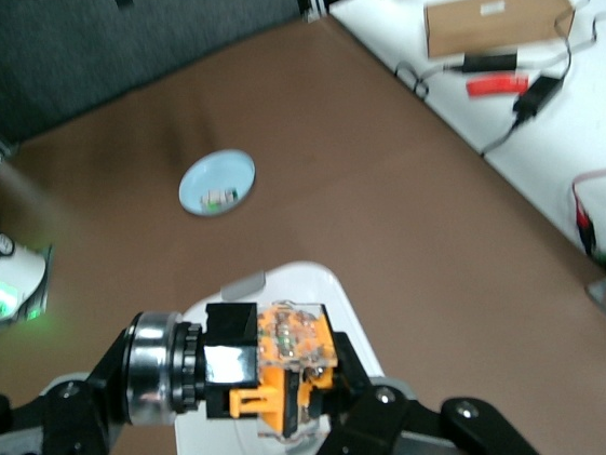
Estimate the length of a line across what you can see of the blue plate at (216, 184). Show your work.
Actual span ≈ 18.3 cm
Opposite edges: (180, 201), (253, 165)
Span in the image = √((253 - 180)² + (201 - 165)²) = 81 px
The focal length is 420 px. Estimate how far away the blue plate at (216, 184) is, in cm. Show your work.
Depth = focal length · actual span / span in the image = 420 · 18.3 / 81 = 94.9 cm
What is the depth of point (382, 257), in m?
0.712
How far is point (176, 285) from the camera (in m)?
0.808
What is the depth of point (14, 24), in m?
1.272
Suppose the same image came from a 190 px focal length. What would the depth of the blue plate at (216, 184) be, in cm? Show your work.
Depth = focal length · actual span / span in the image = 190 · 18.3 / 81 = 42.9 cm
